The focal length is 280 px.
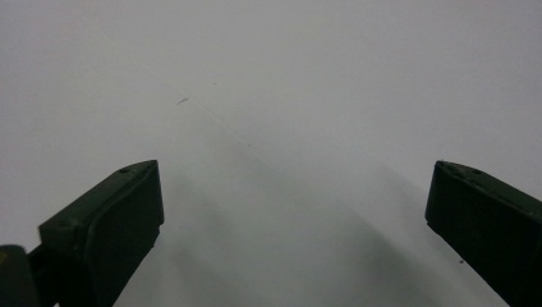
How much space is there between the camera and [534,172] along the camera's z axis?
13.1 centimetres

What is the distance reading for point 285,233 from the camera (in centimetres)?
10.8

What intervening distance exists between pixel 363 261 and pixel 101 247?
87mm

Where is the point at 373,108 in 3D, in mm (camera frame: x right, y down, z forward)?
(54, -23, 145)

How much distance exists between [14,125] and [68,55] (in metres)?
0.05

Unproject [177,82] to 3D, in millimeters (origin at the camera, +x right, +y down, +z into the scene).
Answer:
(-48, -37, 144)

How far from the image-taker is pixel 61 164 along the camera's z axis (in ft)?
0.38

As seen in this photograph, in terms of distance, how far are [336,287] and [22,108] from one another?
0.520ft

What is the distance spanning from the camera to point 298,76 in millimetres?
153

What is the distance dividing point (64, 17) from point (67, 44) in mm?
26

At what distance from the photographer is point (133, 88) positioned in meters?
0.14

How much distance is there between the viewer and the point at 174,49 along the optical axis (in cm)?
15.7

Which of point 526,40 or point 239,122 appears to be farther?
point 526,40

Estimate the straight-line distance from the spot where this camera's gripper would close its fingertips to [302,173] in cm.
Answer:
1.1

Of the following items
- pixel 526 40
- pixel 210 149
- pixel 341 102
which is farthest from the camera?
pixel 526 40

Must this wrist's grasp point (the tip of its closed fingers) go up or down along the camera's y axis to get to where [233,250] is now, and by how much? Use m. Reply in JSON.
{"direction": "down", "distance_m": 0.030}

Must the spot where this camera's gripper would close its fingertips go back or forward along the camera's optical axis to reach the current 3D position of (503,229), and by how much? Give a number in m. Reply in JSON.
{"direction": "back", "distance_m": 0.047}

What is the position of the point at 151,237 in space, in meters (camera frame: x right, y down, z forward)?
(-0.034, 0.024, 0.078)

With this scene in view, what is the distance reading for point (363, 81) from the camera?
154mm

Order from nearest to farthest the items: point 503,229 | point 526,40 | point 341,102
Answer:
point 503,229
point 341,102
point 526,40

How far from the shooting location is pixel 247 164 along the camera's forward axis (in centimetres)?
12.2

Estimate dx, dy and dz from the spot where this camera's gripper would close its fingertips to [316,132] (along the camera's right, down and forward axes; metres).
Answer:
(0.013, -0.017, 0.022)

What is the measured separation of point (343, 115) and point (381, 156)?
0.091 feet

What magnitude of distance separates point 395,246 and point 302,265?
3.8 centimetres

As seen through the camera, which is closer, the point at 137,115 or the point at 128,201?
the point at 128,201

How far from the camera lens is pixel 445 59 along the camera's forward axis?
16.9cm

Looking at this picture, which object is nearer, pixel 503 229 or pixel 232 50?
pixel 503 229
